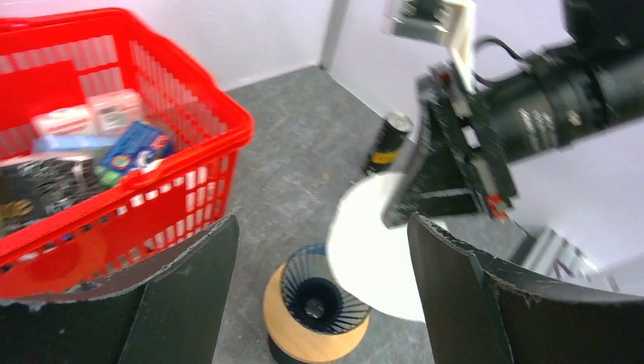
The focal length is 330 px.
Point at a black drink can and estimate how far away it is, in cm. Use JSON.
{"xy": [396, 128], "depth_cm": 60.4}
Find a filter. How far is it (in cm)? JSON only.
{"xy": [323, 306], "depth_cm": 38.5}
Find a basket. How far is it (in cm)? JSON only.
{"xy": [77, 56], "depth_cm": 47.0}
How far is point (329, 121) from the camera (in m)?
0.802
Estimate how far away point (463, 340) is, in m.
0.091
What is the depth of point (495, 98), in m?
0.203
